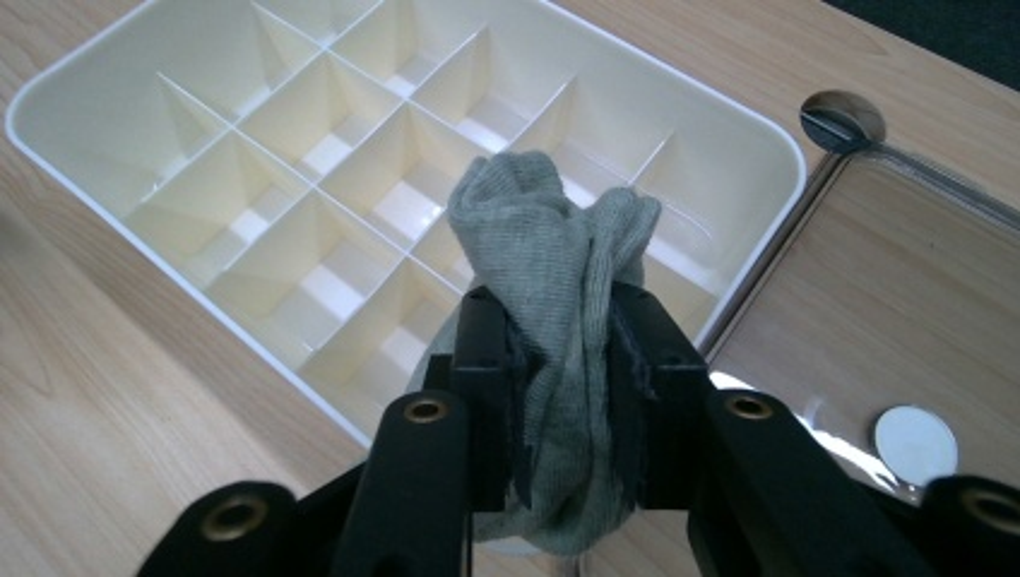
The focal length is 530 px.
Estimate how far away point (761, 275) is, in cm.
27.1
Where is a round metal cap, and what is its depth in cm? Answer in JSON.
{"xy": [843, 116], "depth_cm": 31.1}
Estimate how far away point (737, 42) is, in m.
0.333
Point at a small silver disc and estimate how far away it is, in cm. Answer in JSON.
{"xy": [915, 441], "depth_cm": 23.5}
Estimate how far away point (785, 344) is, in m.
0.258
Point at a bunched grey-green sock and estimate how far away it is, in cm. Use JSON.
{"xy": [554, 258], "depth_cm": 8.6}
